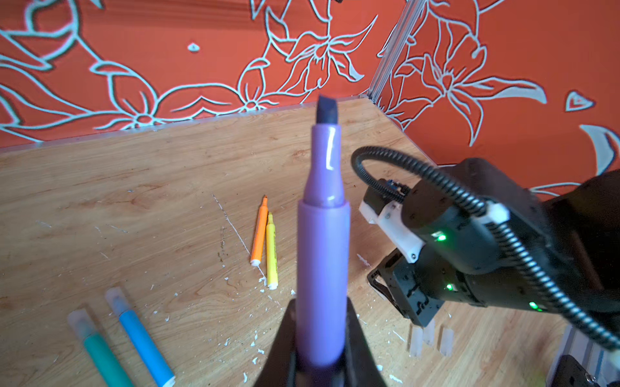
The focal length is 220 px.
(1) Point (536, 69) is less than 97 cm from camera, true? Reply YES or NO.
Solution: YES
(2) What's the distance to the blue pen seen at (140, 341) from the camera position?
Solution: 25.2 cm
(3) please estimate depth for the green pen seen at (101, 355)
Solution: 23.9 cm
(4) For point (486, 305) and point (477, 242), whose distance to the camera is larger?
Solution: point (486, 305)
(5) From the blue pen seen at (140, 341), how far is the purple pen seen at (324, 254)?
Solution: 32.2 cm
(6) Say which is more distant from the camera: point (526, 329) or the purple pen seen at (324, 254).
Solution: point (526, 329)
(7) Which has the lower depth value, point (305, 31) or point (529, 364)?
Solution: point (529, 364)
